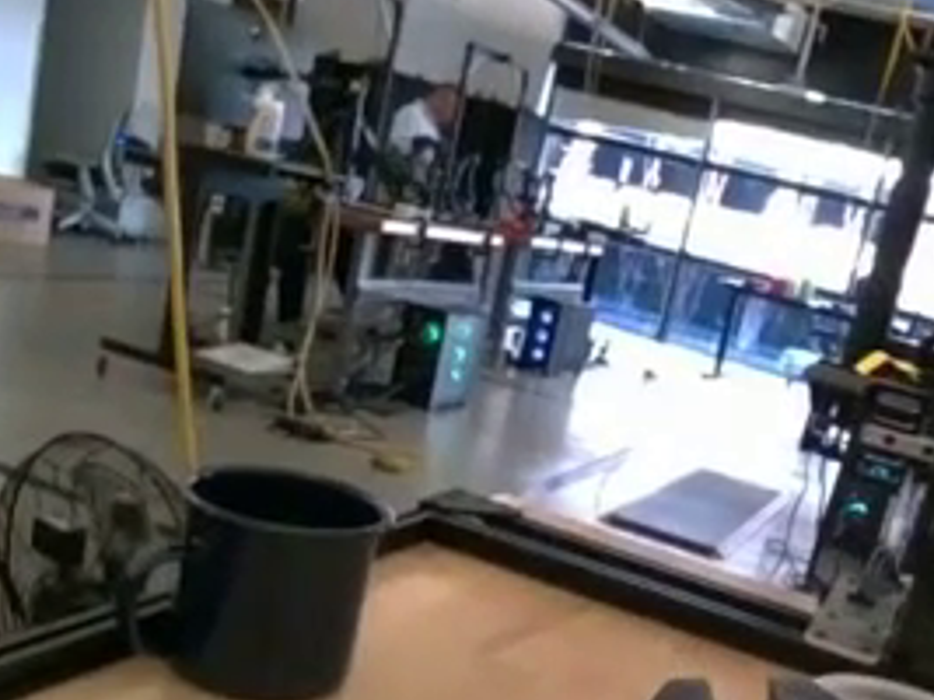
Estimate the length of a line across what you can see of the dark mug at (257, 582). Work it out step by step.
Actual size ≈ 10.8 cm
Endpoints: (150, 553), (359, 611)
Apparent size = √((359 - 150)² + (611 - 553)²) = 217 px
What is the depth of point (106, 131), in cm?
629.9
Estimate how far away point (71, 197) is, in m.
6.329
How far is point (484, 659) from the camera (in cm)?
65.3
